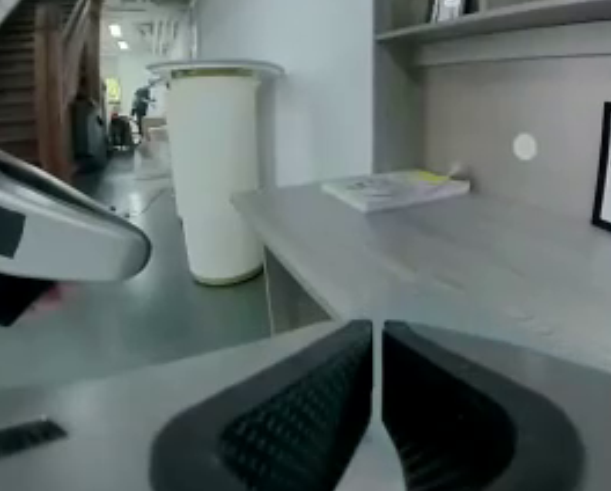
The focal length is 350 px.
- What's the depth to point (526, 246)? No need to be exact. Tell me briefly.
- Estimated at 408 millimetres.
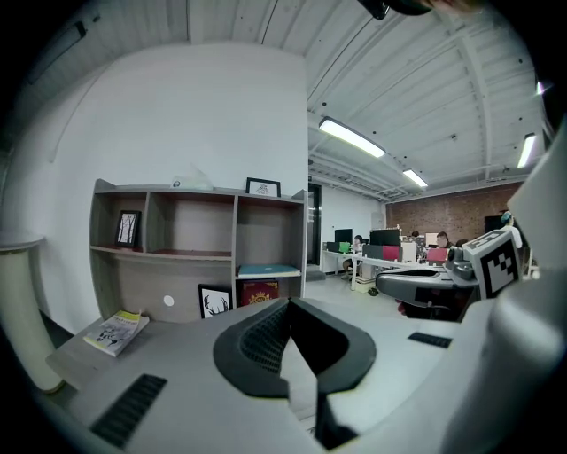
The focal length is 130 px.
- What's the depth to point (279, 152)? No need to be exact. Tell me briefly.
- Estimated at 612 millimetres.
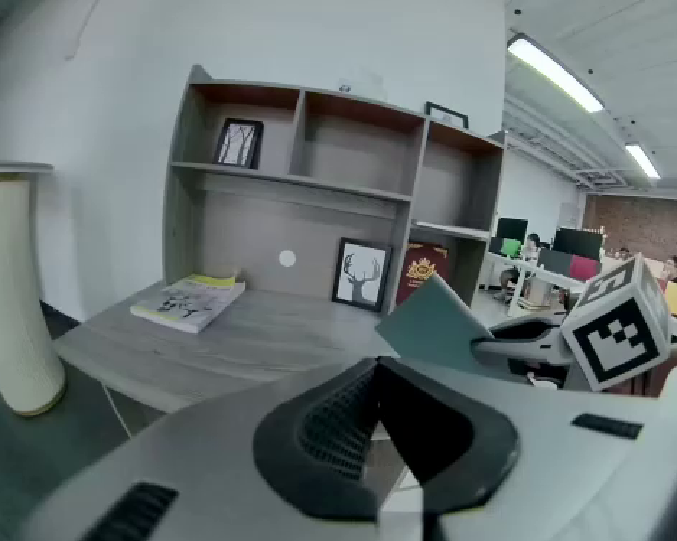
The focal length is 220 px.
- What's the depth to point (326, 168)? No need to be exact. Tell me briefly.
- Estimated at 581 millimetres.
